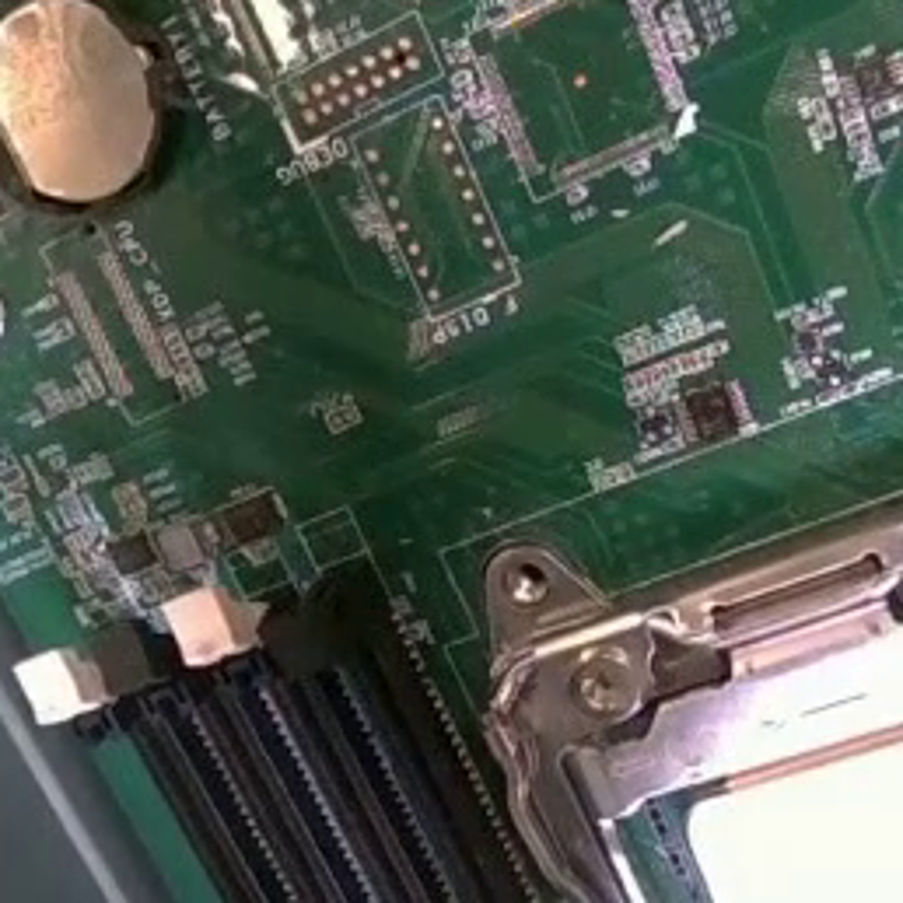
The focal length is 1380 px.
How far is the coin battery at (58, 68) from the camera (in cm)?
13.2
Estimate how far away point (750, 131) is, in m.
0.13
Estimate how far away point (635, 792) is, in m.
0.15
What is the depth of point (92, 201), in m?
0.14
